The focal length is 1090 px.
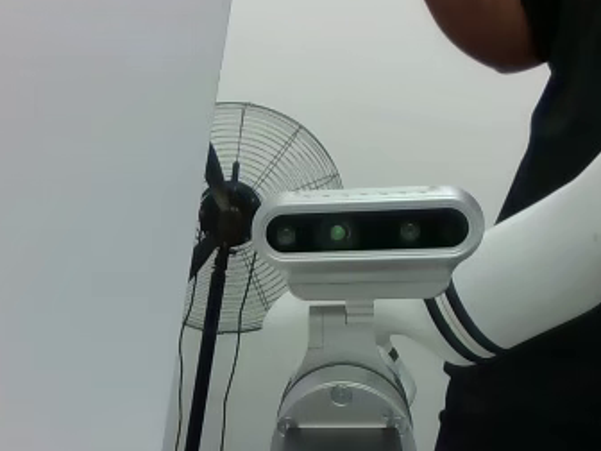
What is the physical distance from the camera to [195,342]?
2.43 m

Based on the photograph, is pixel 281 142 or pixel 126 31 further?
pixel 281 142

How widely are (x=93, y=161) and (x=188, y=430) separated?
5.290 feet

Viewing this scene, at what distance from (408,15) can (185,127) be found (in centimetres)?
152.8

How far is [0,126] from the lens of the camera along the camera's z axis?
2.537 ft

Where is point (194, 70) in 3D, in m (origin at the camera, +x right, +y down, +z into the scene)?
(-0.076, -0.111, 0.785)

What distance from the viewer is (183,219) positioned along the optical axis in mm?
791

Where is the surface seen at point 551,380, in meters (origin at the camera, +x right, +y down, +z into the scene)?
(0.200, 0.125, 0.894)

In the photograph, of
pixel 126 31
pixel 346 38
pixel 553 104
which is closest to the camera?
pixel 126 31

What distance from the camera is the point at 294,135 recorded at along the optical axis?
2372mm

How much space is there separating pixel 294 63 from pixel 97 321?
4.980 feet

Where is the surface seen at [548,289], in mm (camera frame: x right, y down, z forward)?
(128, 34, 585)

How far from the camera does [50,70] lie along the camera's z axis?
0.78 m

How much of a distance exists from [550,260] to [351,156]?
5.531 ft

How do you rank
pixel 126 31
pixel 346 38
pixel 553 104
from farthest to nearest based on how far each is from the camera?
pixel 346 38 → pixel 553 104 → pixel 126 31

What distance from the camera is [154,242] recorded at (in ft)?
2.59

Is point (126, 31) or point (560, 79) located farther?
point (560, 79)

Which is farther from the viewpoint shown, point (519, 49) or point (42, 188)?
point (519, 49)

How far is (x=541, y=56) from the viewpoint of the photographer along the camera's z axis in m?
1.00

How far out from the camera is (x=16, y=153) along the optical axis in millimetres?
775

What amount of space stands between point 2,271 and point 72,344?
7.4 centimetres

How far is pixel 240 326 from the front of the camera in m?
2.43

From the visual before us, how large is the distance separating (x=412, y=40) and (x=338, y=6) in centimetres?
16.2
